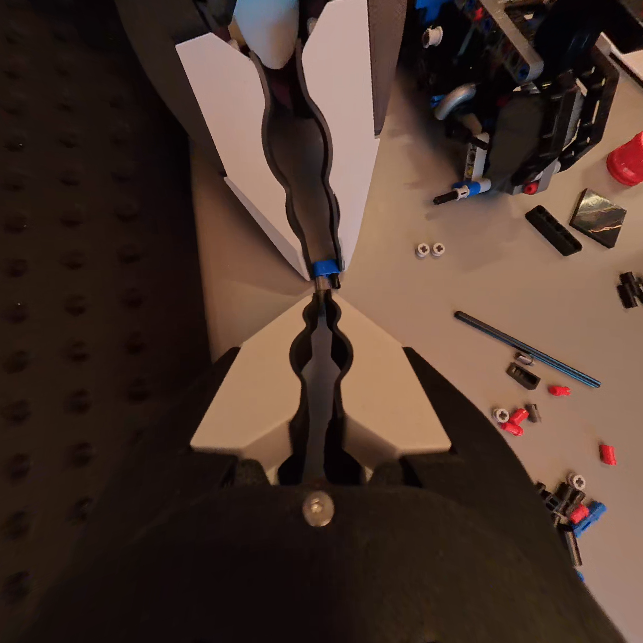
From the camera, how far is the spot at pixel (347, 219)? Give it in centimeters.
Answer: 13.0cm
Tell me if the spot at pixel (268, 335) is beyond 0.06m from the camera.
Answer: yes
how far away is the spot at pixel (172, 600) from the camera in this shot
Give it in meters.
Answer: 0.039m
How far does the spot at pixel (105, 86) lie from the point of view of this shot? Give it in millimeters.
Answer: 144mm
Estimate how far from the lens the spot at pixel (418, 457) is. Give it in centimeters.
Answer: 6.2cm
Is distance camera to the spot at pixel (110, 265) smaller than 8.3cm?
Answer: no
